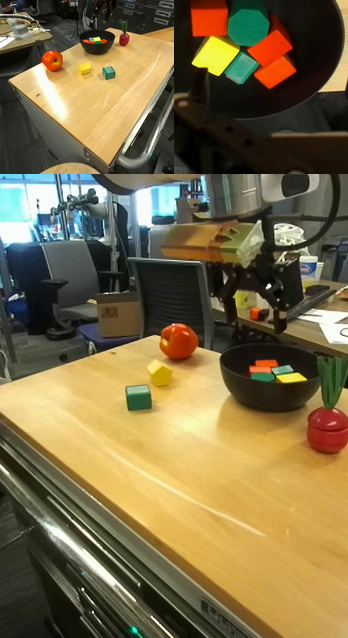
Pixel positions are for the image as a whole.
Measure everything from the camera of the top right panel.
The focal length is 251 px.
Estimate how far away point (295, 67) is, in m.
0.262
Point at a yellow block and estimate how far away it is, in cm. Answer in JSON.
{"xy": [216, 54], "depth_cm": 24.7}
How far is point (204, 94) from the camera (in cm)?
12.8
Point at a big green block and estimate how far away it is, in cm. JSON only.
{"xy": [248, 27], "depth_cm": 22.4}
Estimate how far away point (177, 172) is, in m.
2.243
